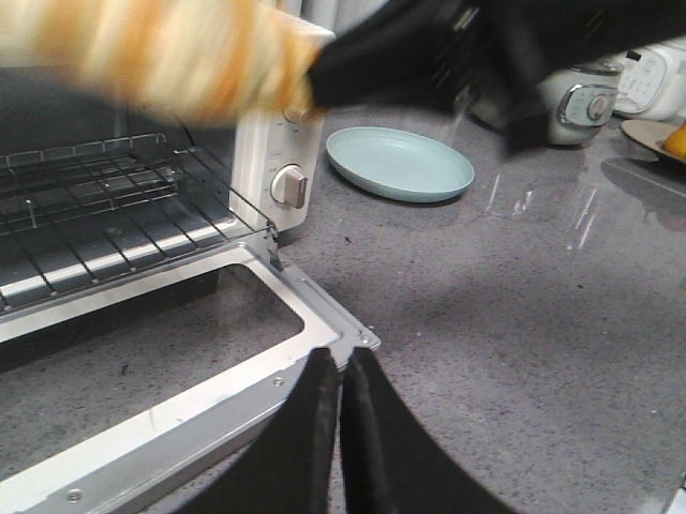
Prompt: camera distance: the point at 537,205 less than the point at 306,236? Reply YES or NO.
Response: NO

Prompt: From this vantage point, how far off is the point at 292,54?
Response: That's 0.235 m.

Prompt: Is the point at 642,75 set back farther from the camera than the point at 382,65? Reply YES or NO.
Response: YES

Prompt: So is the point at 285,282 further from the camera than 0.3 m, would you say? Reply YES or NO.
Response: YES

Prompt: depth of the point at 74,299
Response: 0.365 m from the camera.

